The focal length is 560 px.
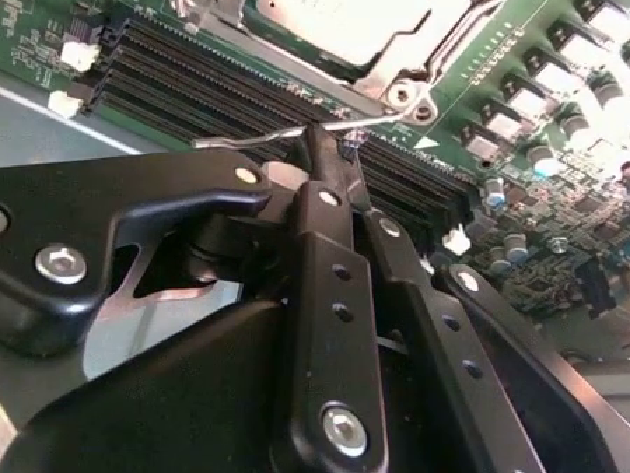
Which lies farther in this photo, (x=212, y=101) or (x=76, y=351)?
(x=212, y=101)

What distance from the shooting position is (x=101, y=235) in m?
0.08

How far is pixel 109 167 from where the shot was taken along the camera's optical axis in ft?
0.30

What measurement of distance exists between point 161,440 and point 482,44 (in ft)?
0.49

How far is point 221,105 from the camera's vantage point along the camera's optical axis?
0.19 m

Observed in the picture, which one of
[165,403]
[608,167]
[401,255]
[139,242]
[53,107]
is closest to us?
[165,403]

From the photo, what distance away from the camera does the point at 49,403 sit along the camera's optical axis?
0.06m

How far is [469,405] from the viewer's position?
0.257ft

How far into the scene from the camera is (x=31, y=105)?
186 millimetres

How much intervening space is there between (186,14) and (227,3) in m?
0.02

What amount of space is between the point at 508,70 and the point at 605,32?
2.8 cm

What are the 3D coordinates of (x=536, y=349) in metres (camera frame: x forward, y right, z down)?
(0.108, 0.041, 0.021)

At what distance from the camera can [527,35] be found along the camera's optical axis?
0.538 ft

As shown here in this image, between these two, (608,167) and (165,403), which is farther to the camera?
(608,167)

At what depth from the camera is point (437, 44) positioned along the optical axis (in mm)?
161

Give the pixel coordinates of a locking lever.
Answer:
[269,136]

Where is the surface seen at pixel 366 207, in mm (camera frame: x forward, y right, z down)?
(131, 12, -7)

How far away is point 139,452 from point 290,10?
13.0 cm
